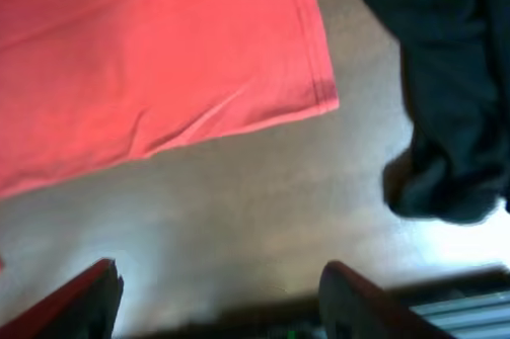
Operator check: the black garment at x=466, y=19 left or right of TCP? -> My answer: right.
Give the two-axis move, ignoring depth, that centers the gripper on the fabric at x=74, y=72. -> I'd say 130 mm left and 18 mm up.
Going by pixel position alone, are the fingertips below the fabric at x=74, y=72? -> Yes.
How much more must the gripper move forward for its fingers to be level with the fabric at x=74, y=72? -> Around 223 mm forward.
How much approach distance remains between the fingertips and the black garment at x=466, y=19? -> It's 165 mm.
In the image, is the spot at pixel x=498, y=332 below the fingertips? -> Yes.
